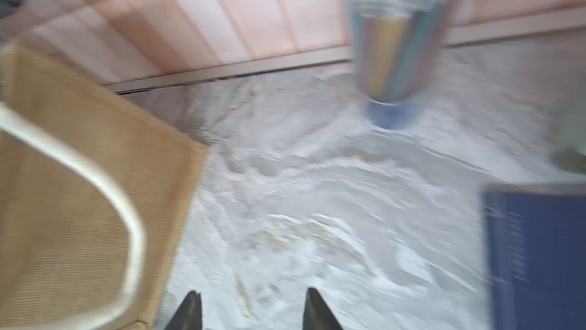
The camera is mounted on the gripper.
How far does the navy book sit to either side of the jaws (cm)? Reply in plain English. Answer: It comes to 23.8 cm right.
Estimate how far from the lens the navy book is. Use cm. Reply in plain English. Answer: It's roughly 20.3 cm from the lens.
